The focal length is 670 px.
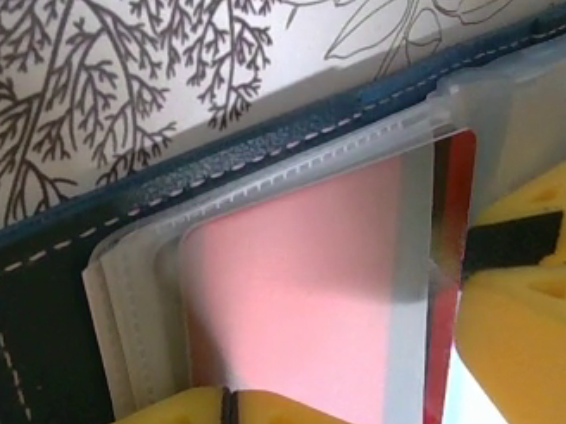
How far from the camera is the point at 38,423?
8.0cm

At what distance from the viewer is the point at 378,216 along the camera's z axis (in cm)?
10.3

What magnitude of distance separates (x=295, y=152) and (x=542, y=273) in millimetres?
42

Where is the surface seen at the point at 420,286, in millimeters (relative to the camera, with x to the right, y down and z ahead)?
(23, 12, 117)

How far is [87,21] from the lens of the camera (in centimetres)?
6.6

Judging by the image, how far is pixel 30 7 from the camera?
0.06 metres

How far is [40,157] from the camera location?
0.07m

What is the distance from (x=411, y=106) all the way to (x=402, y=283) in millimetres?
30

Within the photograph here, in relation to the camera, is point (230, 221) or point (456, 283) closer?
point (230, 221)

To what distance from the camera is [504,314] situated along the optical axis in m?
0.10

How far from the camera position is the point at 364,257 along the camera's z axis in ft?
0.34

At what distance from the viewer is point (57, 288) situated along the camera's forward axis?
74 mm

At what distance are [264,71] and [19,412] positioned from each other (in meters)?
0.05

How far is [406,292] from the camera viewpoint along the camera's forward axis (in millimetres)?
115

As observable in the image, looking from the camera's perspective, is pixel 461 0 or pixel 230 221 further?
pixel 461 0

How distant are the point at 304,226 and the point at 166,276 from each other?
0.02m

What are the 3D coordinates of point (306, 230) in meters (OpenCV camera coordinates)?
(0.003, 0.002, 0.094)

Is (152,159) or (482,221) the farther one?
(482,221)

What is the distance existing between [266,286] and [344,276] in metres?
0.01

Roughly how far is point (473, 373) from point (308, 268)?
0.04m

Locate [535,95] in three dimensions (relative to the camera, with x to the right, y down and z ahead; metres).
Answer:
(0.043, -0.020, 0.119)
